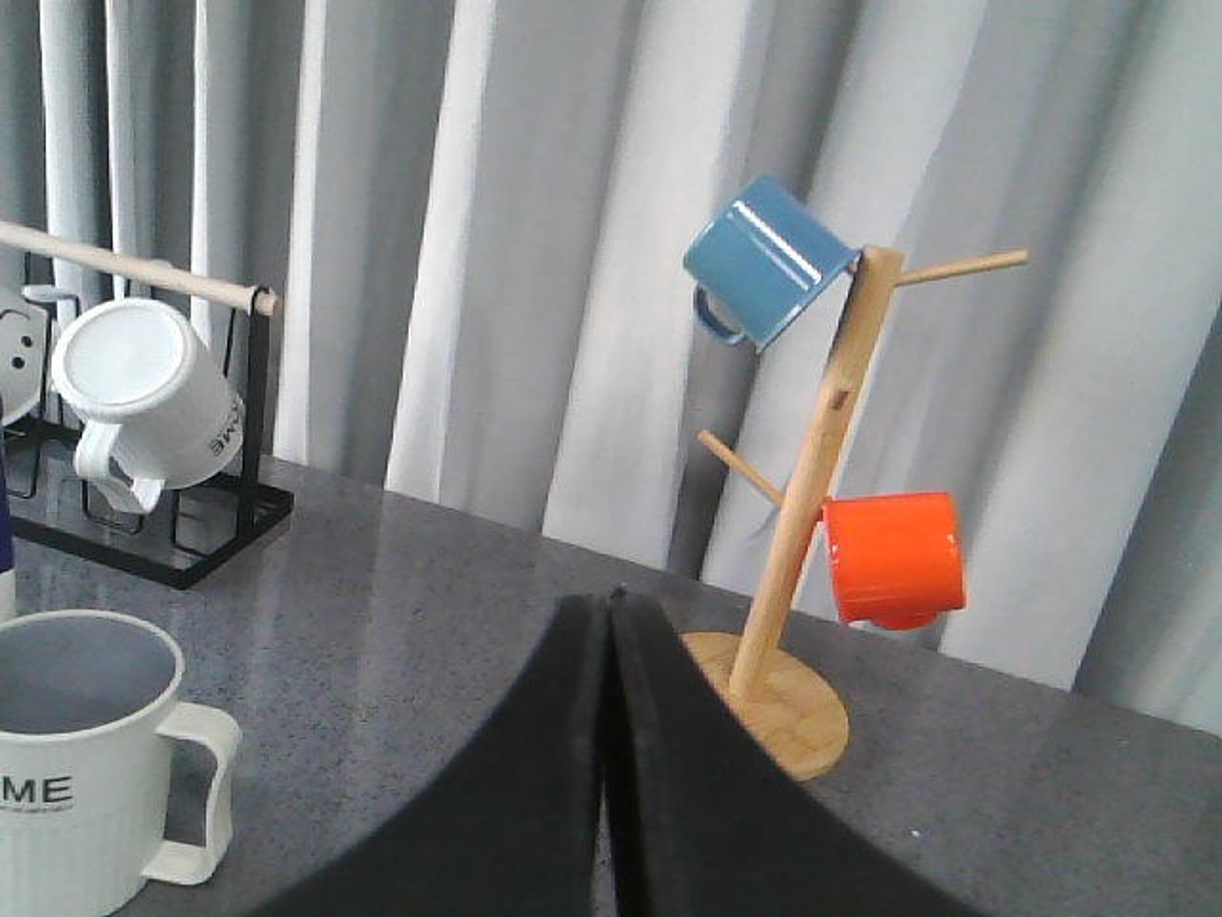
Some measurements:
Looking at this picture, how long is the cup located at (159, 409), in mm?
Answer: 116
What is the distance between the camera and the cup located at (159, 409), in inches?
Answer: 20.9
